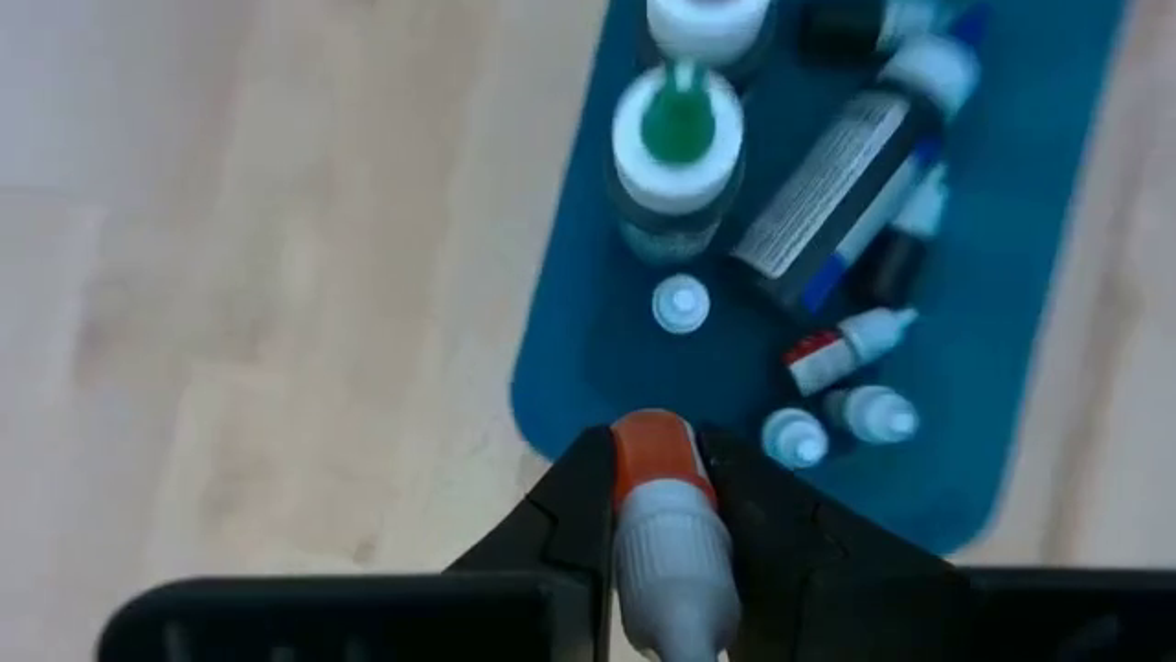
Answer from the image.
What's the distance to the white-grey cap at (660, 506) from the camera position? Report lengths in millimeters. Depth: 74 mm.
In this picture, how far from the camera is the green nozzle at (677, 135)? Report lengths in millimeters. I'd say 136 mm.
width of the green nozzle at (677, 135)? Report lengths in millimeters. roughly 16 mm
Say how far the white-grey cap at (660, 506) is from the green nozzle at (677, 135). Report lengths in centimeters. The distance is about 9.2 cm.
